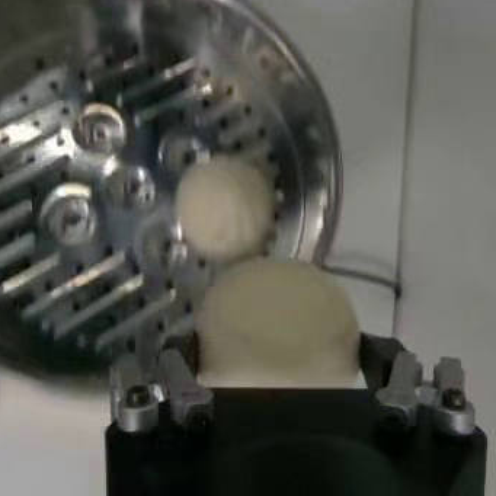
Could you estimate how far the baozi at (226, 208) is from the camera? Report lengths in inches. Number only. 13.8
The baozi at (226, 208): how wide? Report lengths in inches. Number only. 2.9
